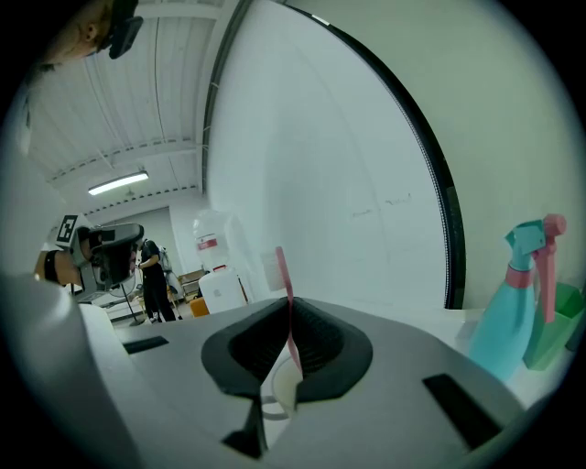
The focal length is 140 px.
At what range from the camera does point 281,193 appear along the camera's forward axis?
17.81 inches

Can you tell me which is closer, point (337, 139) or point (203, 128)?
point (337, 139)

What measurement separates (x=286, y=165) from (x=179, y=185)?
3.857 m

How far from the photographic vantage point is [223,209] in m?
1.428

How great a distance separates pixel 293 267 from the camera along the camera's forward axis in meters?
0.487

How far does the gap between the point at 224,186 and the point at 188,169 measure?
2.201 metres

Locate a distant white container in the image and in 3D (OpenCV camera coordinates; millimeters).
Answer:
(221,289), at (-543, 421, 936)

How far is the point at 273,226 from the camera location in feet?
1.799

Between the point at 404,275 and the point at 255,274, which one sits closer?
the point at 404,275

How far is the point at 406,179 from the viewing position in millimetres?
171

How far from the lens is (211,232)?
3.287 ft

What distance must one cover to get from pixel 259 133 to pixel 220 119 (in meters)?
0.993

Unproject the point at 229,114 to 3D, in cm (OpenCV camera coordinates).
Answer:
(-45.8, -85.0, 76.3)

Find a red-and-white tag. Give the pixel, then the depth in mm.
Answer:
[206, 243], 965 mm

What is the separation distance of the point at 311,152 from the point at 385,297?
35.9cm

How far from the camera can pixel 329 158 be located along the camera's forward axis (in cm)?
27.5

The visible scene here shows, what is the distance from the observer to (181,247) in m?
2.890

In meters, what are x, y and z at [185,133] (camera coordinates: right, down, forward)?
(-1.643, -1.526, 1.515)

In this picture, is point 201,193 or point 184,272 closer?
point 184,272
